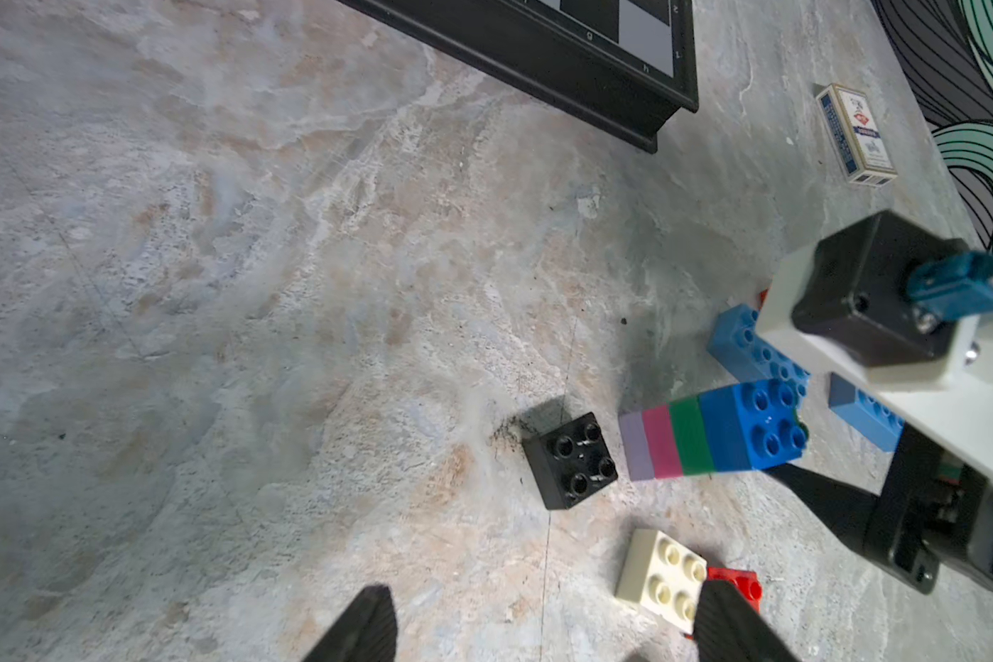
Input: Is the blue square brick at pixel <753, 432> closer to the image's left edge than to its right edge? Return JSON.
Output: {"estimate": "no"}
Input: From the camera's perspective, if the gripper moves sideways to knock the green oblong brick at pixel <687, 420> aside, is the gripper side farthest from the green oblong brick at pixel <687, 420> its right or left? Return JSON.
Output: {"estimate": "left"}
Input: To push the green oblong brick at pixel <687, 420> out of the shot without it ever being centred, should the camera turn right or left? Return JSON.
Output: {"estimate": "left"}
